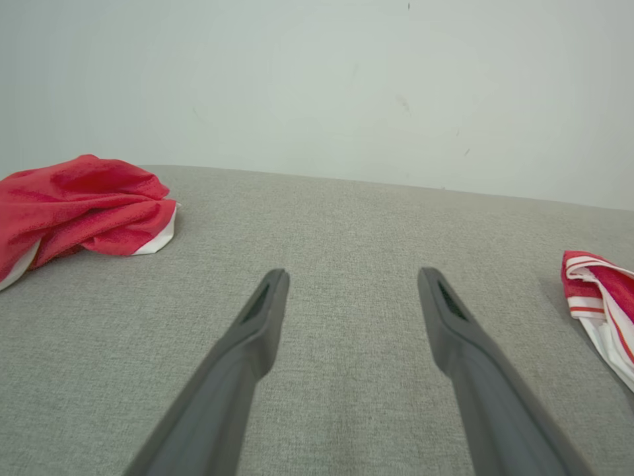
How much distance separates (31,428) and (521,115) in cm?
79.6

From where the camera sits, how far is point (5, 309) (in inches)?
9.01

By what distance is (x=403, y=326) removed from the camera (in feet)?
0.72

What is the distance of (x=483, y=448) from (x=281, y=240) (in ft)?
0.82

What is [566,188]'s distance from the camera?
692 mm

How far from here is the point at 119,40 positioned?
2.013 feet

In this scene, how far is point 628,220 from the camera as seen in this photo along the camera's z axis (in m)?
0.41

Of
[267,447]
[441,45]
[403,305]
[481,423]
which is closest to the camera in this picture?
[481,423]

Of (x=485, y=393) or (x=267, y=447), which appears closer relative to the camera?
(x=485, y=393)

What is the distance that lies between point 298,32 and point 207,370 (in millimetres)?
649

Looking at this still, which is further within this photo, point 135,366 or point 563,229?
point 563,229

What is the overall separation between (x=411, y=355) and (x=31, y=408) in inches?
8.37

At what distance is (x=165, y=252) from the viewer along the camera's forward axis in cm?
28.0

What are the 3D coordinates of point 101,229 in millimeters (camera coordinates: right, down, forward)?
(-165, -6, 257)

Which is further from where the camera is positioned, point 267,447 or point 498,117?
point 498,117

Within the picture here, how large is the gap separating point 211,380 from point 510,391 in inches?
2.29

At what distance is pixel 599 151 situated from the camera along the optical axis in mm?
639

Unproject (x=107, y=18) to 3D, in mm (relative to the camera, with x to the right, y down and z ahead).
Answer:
(-389, -406, 594)

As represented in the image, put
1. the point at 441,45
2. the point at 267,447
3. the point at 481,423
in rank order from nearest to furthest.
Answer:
the point at 481,423 < the point at 267,447 < the point at 441,45

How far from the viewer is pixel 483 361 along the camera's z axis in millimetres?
65

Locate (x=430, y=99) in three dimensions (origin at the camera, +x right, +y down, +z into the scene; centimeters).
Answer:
(22.2, -27.3, 61.7)

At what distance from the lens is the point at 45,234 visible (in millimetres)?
245

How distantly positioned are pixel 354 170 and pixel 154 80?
1.439ft
